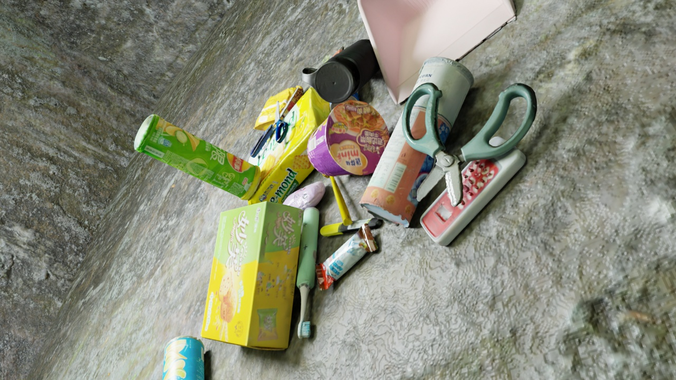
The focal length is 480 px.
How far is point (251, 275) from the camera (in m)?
0.713
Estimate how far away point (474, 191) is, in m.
0.533
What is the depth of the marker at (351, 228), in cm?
70.0
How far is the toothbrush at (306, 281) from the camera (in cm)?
72.3
